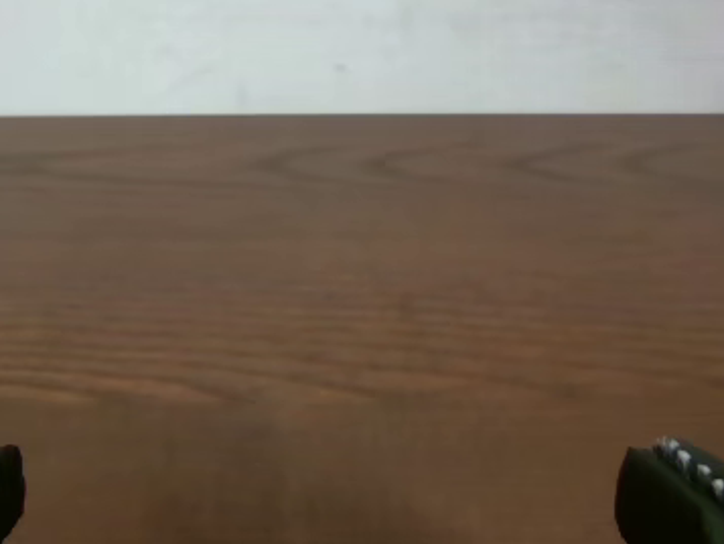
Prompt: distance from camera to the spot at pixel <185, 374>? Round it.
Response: Looks like 0.33 m.

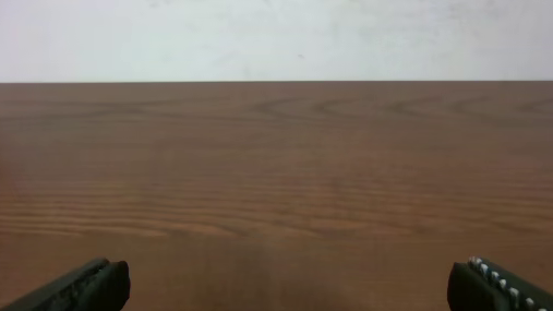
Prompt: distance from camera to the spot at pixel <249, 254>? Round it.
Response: Looks like 0.30 m.

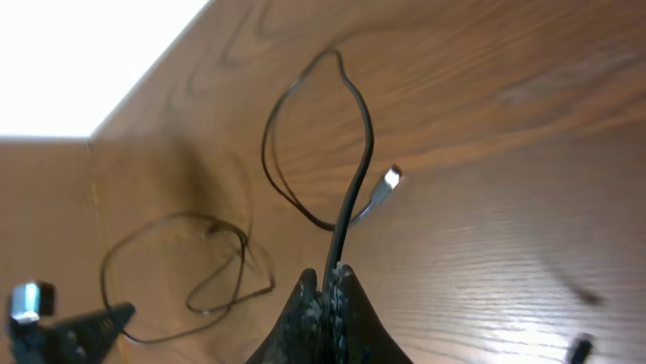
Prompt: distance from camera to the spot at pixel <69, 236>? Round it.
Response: Looks like 0.88 m.

